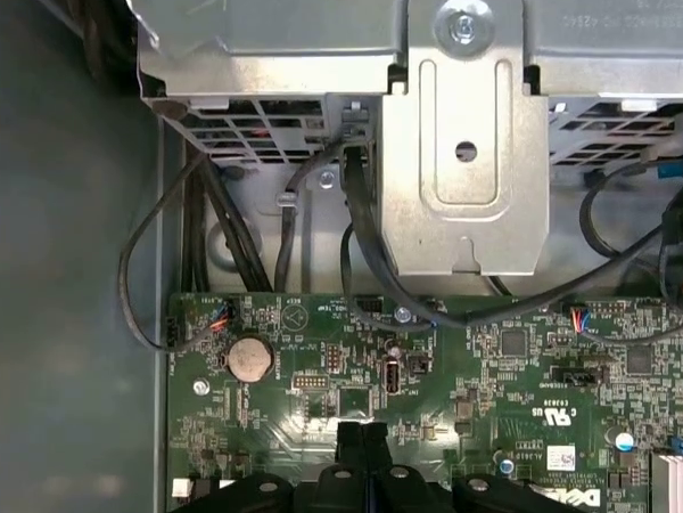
Question: What is the distance between the camera and pixel column 137, row 208 in inches?
Answer: roughly 7.3 in

Question: What is the distance between the camera and pixel column 273, row 334 in inches?
Answer: roughly 8.4 in

Question: What is the distance between the camera and pixel column 338, row 324 in inches?
Answer: roughly 8.3 in

Question: What is the distance between the camera and pixel column 158, row 503 in inches?
Answer: roughly 8.0 in

